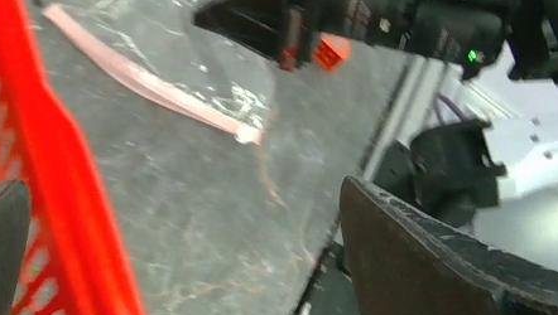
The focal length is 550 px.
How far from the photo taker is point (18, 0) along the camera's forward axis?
0.25 metres

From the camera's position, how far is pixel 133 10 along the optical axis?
0.60 meters

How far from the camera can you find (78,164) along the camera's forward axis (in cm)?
22.7

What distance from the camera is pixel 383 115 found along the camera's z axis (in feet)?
2.37

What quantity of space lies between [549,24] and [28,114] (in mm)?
289

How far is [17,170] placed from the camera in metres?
0.25

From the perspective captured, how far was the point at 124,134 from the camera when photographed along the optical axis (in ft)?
1.71

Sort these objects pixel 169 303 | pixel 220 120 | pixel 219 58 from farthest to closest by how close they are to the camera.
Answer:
1. pixel 219 58
2. pixel 220 120
3. pixel 169 303

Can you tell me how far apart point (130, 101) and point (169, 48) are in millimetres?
92

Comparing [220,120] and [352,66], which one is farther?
[352,66]

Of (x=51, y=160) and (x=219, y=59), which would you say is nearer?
(x=51, y=160)

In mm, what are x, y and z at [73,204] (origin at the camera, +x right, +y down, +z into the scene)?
(-85, 20, 218)

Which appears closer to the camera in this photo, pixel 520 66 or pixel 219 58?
pixel 520 66

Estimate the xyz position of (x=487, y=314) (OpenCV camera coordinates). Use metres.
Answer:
(0.028, 0.021, 0.082)

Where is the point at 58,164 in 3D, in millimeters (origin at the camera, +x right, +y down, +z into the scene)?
(-95, 3, 224)

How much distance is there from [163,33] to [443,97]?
0.41 m

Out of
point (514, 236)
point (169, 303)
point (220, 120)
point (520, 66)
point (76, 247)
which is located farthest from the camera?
point (514, 236)

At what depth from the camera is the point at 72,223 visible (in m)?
0.22

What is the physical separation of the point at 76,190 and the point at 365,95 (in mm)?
546

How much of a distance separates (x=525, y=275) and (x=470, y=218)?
1.547ft

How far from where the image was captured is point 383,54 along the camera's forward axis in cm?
78.2

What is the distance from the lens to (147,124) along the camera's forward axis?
1.767ft

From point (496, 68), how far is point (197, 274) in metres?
0.54
